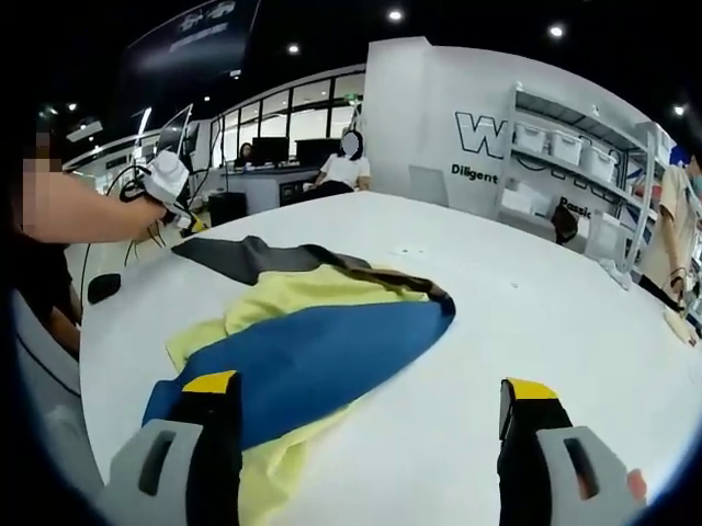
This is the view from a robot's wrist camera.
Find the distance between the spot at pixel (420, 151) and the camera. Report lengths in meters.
approx. 2.247 m
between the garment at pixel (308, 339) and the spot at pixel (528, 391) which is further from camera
the garment at pixel (308, 339)
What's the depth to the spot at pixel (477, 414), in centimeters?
approx. 15.9 cm
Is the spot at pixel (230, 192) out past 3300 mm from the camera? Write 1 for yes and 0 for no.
0
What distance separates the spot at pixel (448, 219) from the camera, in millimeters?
approx. 736 mm
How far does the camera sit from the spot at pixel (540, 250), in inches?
approx. 23.3 in
